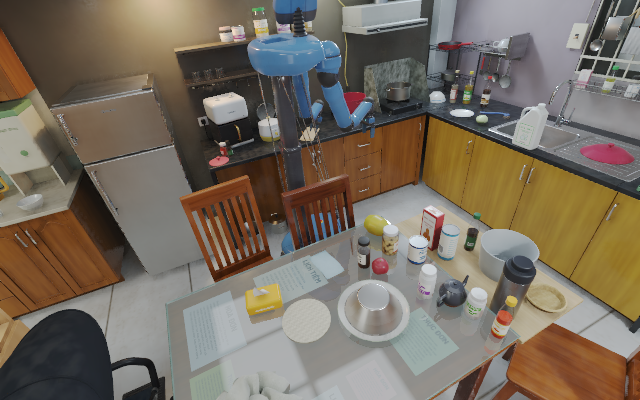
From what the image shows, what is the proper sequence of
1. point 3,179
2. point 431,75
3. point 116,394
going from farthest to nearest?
point 431,75, point 3,179, point 116,394

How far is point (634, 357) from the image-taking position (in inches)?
50.69

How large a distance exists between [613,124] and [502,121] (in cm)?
69.2

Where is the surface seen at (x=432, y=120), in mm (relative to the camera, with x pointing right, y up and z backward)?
(1063, 751, -2872)

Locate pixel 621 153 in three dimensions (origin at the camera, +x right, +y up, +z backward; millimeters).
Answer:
(1862, 287, -1877)

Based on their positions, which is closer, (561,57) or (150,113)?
(150,113)

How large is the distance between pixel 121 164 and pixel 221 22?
1328 mm

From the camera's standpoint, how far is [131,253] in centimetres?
283.1

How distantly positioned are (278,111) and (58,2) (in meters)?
1.643

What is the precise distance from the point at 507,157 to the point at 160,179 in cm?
252.7

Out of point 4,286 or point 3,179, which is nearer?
point 4,286

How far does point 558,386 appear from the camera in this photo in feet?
4.158

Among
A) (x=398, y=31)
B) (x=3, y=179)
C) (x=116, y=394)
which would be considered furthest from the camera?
(x=398, y=31)

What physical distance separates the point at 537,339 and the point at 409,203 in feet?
5.851

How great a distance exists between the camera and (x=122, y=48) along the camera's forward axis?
2.207 metres

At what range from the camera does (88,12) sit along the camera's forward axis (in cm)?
204.1

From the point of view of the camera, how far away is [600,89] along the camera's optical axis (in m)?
2.185

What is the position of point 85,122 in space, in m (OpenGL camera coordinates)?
(-1.398, 0.462, -1.812)

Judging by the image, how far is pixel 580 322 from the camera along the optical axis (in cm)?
192.3

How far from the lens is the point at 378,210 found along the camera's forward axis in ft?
10.007

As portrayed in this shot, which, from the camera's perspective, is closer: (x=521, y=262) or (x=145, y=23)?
(x=521, y=262)

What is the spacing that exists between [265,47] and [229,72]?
125.1cm

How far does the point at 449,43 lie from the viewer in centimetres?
313.8
